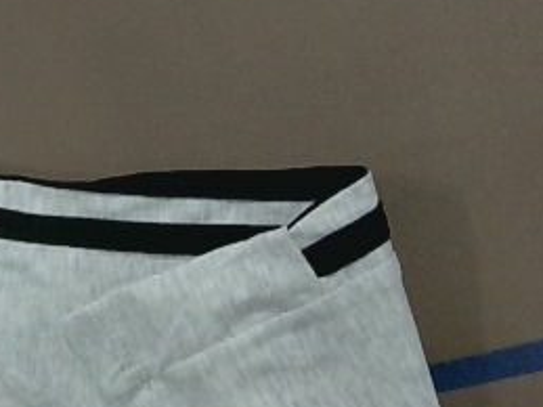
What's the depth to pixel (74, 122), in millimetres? 367 mm
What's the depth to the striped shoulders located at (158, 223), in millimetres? 353 mm
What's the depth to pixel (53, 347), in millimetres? 361 mm
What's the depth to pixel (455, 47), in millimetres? 339 mm
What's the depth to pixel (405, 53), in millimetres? 342 mm
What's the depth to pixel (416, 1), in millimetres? 342 mm
